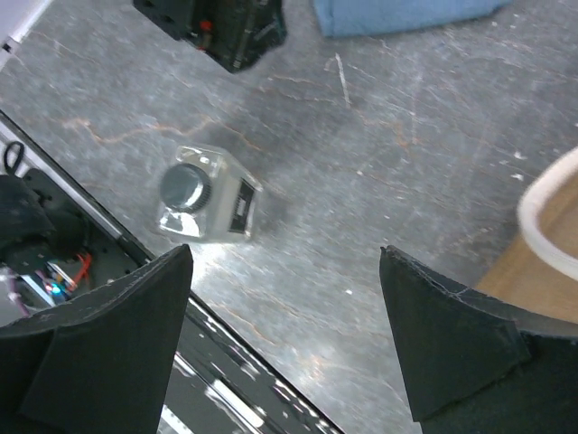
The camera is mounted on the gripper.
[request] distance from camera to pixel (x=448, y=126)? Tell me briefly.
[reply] Approximately 40.9 centimetres.
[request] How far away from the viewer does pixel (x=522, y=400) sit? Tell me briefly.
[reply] Pixel (x=522, y=400) sits about 6.4 centimetres away.
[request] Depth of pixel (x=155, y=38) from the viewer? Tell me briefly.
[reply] I'd estimate 45.0 centimetres.
